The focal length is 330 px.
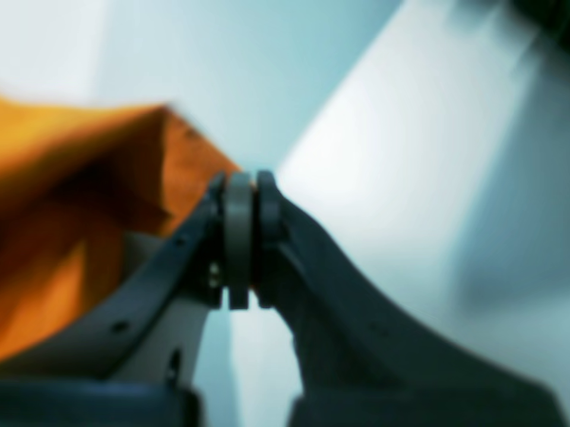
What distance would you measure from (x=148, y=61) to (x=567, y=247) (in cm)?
26.6

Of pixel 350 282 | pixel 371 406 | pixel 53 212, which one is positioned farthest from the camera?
pixel 53 212

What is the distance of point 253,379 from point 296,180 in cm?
10.9

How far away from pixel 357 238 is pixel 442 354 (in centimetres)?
13.3

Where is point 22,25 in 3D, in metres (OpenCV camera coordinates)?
(-0.164, -0.118, 0.184)

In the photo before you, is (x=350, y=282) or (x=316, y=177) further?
(x=316, y=177)

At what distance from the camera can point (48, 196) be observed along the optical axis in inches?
6.11

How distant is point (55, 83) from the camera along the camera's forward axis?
180mm

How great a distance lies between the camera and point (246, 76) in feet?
0.637

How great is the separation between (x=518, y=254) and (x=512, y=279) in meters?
0.015

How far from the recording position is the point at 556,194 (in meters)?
0.207

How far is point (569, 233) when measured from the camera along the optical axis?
203mm

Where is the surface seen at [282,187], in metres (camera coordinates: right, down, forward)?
(-0.002, -0.015, 0.185)

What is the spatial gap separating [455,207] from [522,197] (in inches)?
1.62

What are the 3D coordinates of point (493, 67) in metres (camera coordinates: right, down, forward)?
(0.130, -0.092, 0.220)

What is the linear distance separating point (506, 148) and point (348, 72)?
0.343ft

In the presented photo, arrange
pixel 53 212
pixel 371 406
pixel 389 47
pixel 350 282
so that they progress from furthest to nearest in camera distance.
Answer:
pixel 389 47
pixel 53 212
pixel 350 282
pixel 371 406

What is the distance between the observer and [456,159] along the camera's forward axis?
203 millimetres

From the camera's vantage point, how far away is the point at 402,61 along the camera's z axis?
0.210 metres

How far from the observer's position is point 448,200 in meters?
0.197

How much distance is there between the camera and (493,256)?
0.638 feet

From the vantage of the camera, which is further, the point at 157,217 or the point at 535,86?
the point at 535,86

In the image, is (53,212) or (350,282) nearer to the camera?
(350,282)
